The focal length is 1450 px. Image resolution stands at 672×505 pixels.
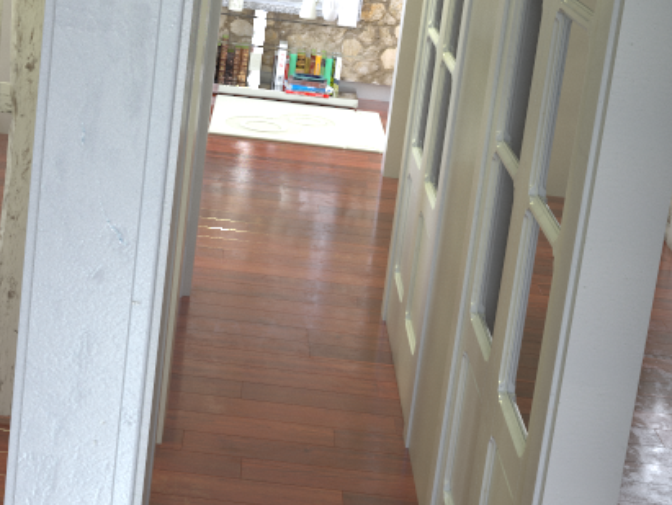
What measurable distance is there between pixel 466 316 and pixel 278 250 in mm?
2704

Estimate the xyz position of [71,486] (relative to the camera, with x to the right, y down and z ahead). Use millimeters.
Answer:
(-255, 223, 1411)

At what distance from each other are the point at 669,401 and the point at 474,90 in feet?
6.04

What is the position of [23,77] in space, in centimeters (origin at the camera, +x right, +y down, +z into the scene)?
(-91, -51, 417)

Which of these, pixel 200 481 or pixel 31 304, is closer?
pixel 31 304

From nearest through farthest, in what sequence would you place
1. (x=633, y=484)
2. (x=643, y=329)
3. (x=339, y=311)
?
1. (x=643, y=329)
2. (x=633, y=484)
3. (x=339, y=311)

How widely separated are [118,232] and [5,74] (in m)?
6.63

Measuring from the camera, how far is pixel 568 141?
7.93m

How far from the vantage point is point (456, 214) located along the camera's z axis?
417cm

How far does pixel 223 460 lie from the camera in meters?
4.46

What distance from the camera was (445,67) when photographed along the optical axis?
488 cm

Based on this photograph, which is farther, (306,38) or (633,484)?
(306,38)

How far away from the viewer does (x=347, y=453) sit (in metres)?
4.62

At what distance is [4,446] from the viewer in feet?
14.2

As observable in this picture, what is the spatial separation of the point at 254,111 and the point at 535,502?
253 inches

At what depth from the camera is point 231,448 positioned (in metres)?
4.54

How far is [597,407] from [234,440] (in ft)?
6.77

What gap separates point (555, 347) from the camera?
274 cm

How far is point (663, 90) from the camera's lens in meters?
2.54

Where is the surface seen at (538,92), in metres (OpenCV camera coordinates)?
(0.44, -0.35, 3.16)

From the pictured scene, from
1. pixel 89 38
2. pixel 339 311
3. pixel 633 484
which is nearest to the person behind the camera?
pixel 89 38

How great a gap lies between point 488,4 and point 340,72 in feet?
19.3

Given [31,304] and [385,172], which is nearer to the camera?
[31,304]
